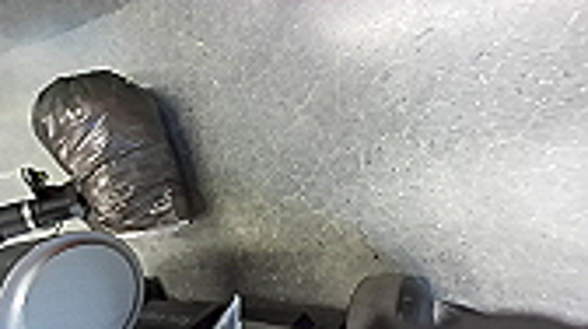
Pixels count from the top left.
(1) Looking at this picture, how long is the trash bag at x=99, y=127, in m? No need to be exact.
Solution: Around 0.27 m, longest side.
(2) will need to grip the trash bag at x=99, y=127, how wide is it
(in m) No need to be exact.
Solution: Around 0.17 m, I'd say.
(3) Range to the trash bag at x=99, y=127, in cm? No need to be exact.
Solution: Roughly 50 cm from the viewpoint.
